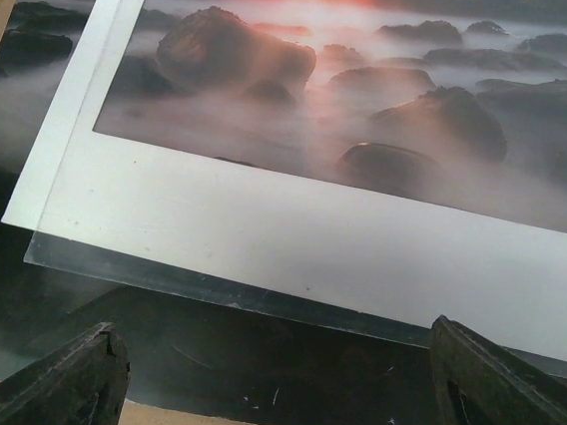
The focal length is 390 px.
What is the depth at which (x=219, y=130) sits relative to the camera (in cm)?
17.9

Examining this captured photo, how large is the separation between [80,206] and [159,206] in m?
0.036

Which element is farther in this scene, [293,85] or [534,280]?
[293,85]

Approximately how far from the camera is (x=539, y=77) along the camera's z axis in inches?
7.13

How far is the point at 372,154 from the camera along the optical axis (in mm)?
174

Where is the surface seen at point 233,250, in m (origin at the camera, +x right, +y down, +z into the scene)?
(-0.021, 0.016, 0.164)

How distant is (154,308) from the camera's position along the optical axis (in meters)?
0.159

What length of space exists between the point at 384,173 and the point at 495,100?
63 mm

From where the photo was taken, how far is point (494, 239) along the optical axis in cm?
16.3

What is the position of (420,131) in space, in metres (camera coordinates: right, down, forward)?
(0.062, -0.037, 0.176)

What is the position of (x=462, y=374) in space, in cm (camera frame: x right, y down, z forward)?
(3.5, 3.1, 7.6)

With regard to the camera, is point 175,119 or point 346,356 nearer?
point 346,356

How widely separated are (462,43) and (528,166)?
0.218ft

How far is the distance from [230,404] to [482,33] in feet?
0.663

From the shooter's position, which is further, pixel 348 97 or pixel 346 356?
pixel 348 97

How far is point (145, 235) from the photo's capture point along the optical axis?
16.7 centimetres

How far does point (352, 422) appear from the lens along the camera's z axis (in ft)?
0.480

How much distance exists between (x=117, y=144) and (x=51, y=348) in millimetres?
91

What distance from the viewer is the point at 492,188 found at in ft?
0.552

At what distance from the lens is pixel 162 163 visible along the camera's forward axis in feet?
0.575
